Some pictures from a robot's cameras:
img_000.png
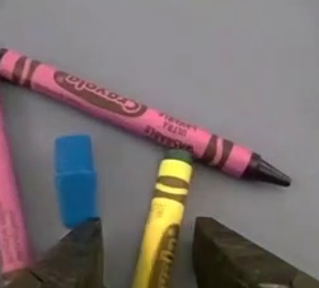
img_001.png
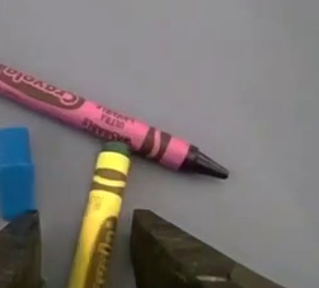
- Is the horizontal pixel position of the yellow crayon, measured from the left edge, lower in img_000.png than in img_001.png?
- no
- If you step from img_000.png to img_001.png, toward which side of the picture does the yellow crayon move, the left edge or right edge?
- left edge
